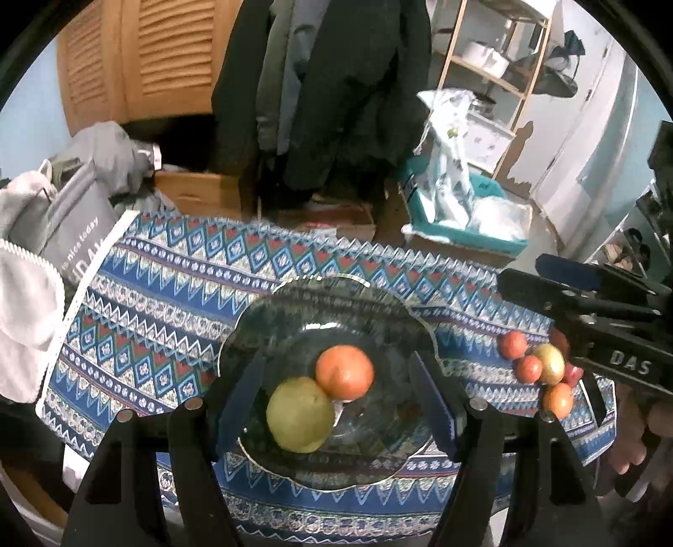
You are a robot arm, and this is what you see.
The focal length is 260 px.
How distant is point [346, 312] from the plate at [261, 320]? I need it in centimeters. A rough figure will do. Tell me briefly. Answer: Straight line: 11 cm.
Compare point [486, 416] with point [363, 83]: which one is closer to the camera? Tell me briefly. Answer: It looks like point [486, 416] is nearer.
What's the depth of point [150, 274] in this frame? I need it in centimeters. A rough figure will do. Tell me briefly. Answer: It's about 31 cm away.
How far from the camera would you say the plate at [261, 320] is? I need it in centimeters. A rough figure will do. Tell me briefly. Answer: It's 32 cm away.
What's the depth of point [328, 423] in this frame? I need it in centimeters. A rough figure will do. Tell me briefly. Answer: Approximately 23 cm.
